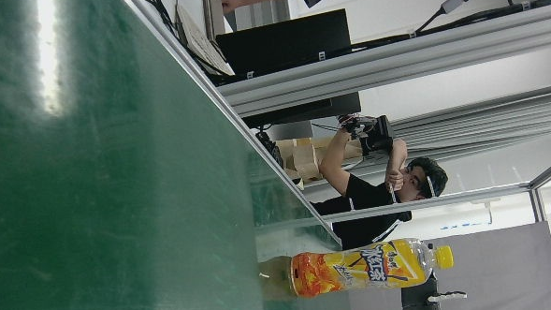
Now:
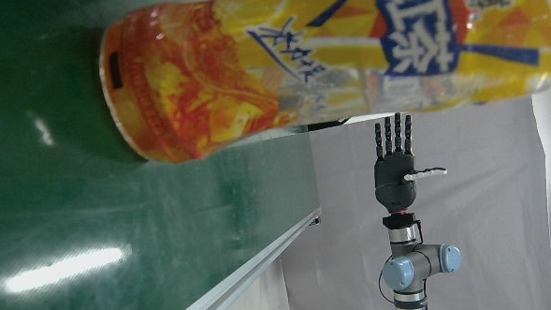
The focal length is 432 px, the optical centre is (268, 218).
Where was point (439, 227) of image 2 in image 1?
out of view
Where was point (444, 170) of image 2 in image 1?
[464, 294]
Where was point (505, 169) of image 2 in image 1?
[530, 295]
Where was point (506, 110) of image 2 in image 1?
[526, 241]
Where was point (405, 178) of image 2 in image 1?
[429, 299]
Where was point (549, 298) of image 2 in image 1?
out of view
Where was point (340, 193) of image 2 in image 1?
[372, 309]
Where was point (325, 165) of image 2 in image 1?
hidden
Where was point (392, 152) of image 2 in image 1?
hidden
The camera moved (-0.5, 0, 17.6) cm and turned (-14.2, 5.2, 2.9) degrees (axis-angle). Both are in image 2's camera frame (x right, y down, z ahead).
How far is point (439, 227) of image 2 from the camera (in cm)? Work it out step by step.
Same point in image 1: out of view, so can't triangulate
Depth by eye ≈ 152.7 cm
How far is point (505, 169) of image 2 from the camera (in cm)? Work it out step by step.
Same point in image 1: (530, 295)
Lens distortion: small
Without the rotation = (530, 295) rotated by (14.2, -5.2, -2.9) degrees = (478, 174)
Parallax in x = 478 - 505 = -27 px
Pixels from centre = 478 - 268 = 210 px
Depth = (focal length * move right - pixels from centre * move ahead) / parallax = (432 * (-0.5) - 210 * 17.6) / (-27) = (-216 - 3696) / (-27) = -3912 / (-27) = 144.9 cm
